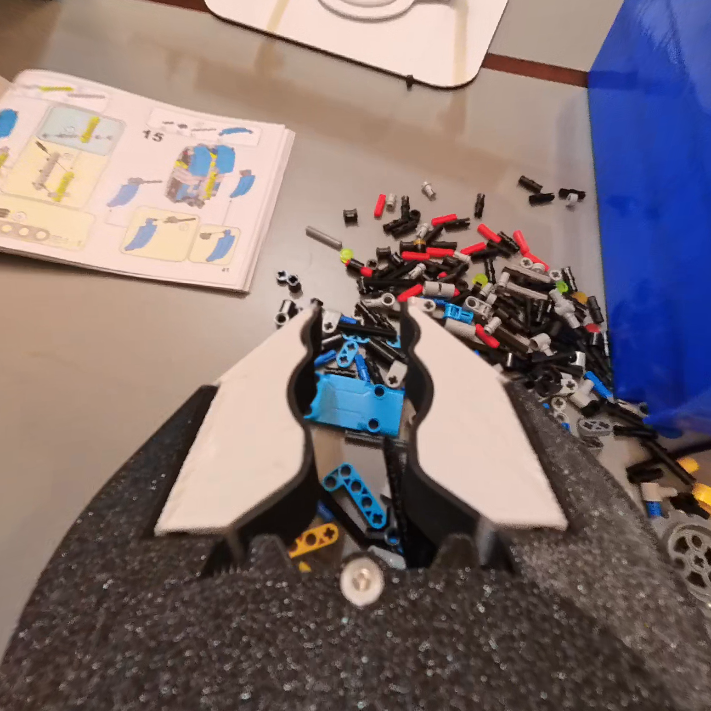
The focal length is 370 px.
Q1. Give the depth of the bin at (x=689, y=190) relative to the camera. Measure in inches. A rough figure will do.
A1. 6 inches.

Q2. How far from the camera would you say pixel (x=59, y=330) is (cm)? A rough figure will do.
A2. 19 centimeters.

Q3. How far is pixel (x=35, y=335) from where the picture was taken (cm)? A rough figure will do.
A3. 19 centimeters.

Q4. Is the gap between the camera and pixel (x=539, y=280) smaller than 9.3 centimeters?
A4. No.

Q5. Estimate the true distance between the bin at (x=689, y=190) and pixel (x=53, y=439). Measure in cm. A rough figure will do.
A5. 31 centimeters.

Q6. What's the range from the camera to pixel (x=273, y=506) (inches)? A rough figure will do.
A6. 3 inches.

